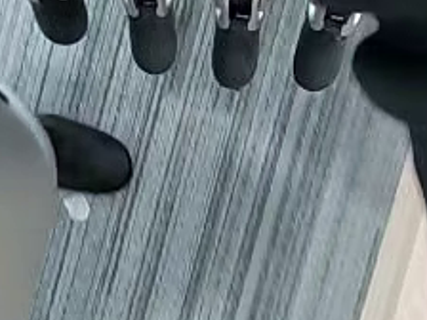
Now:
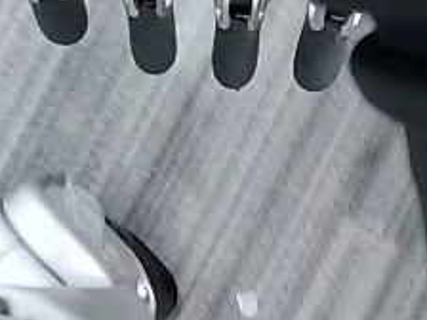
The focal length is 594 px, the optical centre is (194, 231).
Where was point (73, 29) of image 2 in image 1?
on the gripper
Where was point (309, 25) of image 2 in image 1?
on the gripper
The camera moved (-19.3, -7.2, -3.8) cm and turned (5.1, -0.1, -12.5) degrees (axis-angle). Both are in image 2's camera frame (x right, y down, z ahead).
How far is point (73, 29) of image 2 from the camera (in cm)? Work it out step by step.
In image 1: it moves with the camera, so can't triangulate
Depth by eye ≈ 17.4 cm
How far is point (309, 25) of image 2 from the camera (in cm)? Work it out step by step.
In image 1: it moves with the camera, so can't triangulate
Depth by eye ≈ 14.9 cm
